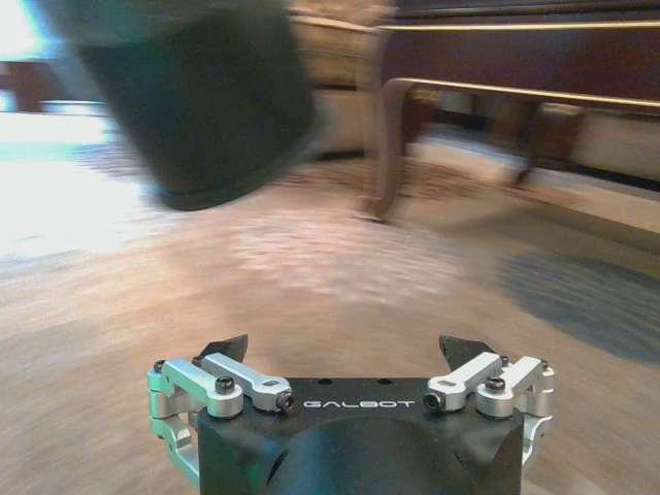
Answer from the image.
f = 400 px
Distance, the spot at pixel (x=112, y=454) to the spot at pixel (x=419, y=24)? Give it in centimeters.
81.4 cm
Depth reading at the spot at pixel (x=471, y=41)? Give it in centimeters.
67.7 cm
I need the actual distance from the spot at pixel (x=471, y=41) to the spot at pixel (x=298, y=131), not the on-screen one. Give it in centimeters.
47.4 cm
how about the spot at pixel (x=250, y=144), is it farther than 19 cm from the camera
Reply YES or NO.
YES
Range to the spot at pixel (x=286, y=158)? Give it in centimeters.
38.0 cm
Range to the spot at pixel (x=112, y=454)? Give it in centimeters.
37.5 cm
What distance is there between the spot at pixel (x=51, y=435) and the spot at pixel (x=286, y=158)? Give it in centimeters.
35.5 cm
